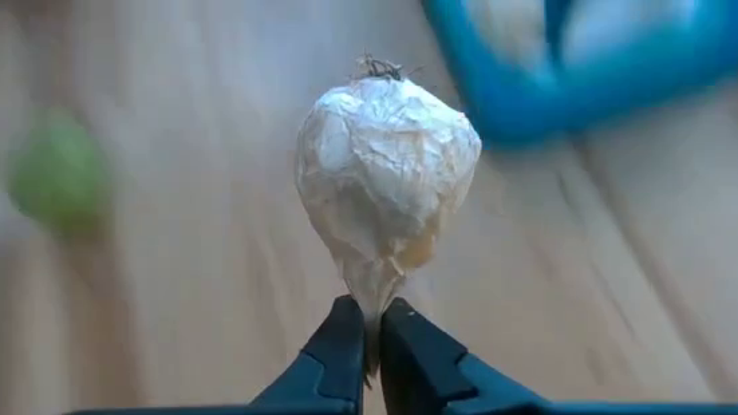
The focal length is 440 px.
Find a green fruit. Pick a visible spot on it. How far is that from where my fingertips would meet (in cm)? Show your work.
Where the fingertips would meet: at (379, 315), depth ≈ 10.9 cm
Green fruit: at (59, 174), depth ≈ 21.6 cm
Forward = object depth − fingertip depth = 21.6 − 10.9 = 10.7 cm
Right of the fingertips ≈ -15.0 cm
Down from the fingertips ≈ -5.2 cm
Straight-line distance = √(forward² + right² + down²) = √(10.7² + (-15.0)² + (-5.2)²) = 19.1 cm
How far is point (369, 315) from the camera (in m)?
0.091
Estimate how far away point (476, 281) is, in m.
0.183
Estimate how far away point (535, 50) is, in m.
0.182
